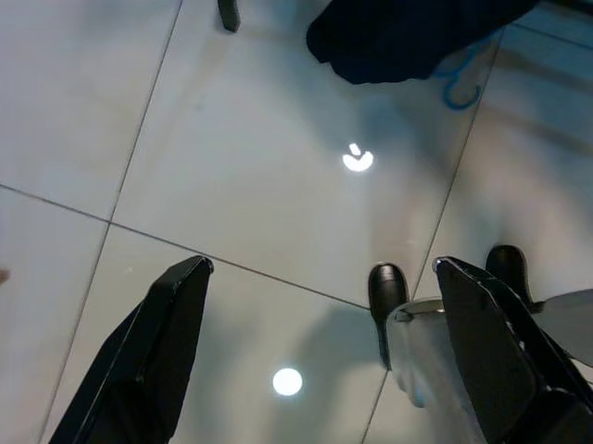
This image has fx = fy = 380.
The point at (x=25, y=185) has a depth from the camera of 27.1 inches.
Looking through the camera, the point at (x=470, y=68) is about 27.2 inches away.
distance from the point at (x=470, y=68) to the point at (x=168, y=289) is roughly 29.8 inches
